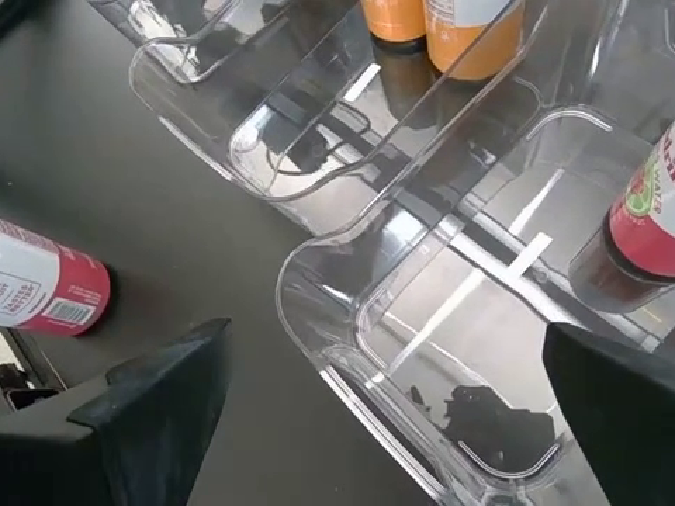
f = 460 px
what sideways direction should the orange can at x=447, y=28 move in to be centred in the image horizontally? left
robot gripper, reach the orange can at x=447, y=28: which vertical image direction? up
